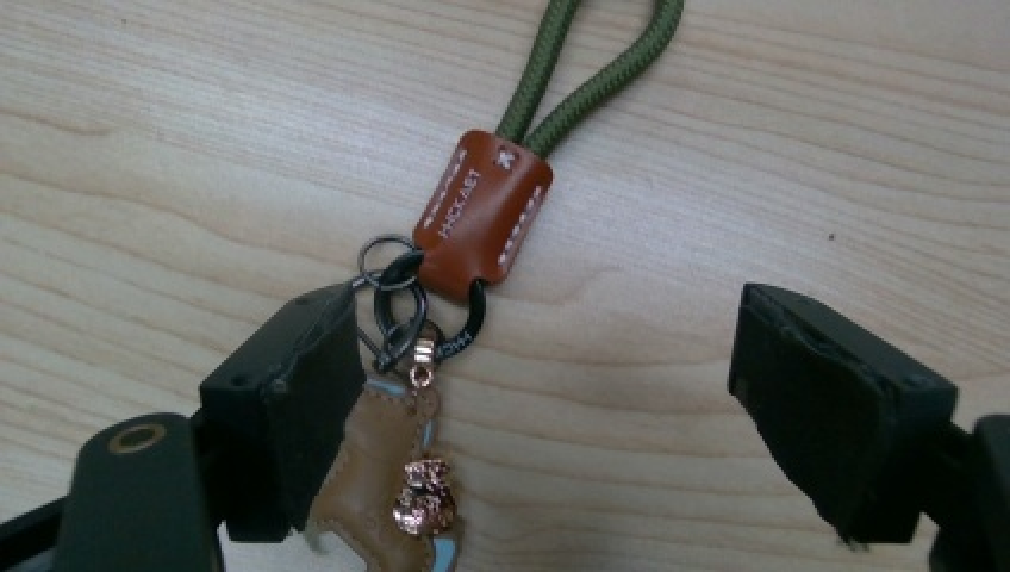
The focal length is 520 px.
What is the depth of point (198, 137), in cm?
13.3
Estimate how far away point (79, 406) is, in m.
0.13
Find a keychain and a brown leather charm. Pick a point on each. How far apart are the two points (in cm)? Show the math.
Keychain: pixel (387, 499), depth ≈ 12.6 cm
Brown leather charm: pixel (472, 229), depth ≈ 12.2 cm
Gap in the image plane ≈ 6.8 cm
Depth gap = 12.6 − 12.2 = 0.4 cm
Total distance = √(gap in the image plane² + depth gap²) = √(6.8² + 0.4²) = 6.8 cm
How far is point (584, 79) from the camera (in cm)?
13.6
